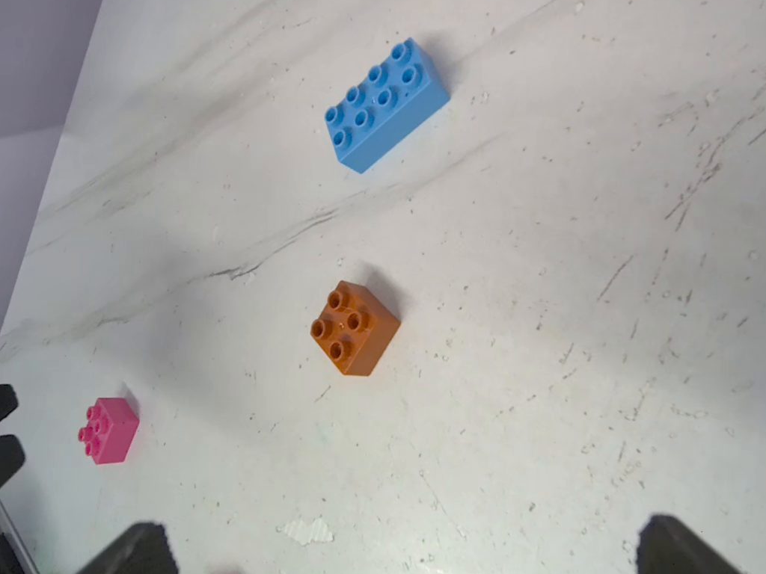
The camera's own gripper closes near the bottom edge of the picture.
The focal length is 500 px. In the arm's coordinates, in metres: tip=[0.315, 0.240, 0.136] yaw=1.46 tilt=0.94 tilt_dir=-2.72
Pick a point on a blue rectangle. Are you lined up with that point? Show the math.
Blue rectangle: at (386, 105)
Going straight down, the gripper lands at: (583, 491)
Gap right in the picture ≈ -0.071 m
Gap up in the picture ≈ 0.165 m
Picture right, in the arm's axes = (cos(yaw), sin(yaw)) = (cos(1.46), sin(1.46)) = (0.111, 0.994)
Picture up, in the arm's axes = (-sin(yaw), cos(yaw)) = (-0.994, 0.111)
Move = gap right * picture right + gap up * picture up = -0.071 * (0.111, 0.994) + 0.165 * (-0.994, 0.111) = (-0.172, -0.052) m
Target = tip + move = (0.315, 0.240) + (-0.172, -0.052) = (0.143, 0.188) m
Length of the move = sqrt((-0.172)^2 + (-0.052)^2) = 0.180 m
Lined up (within 0.02 m)? 0.180 >= 0.02, so no
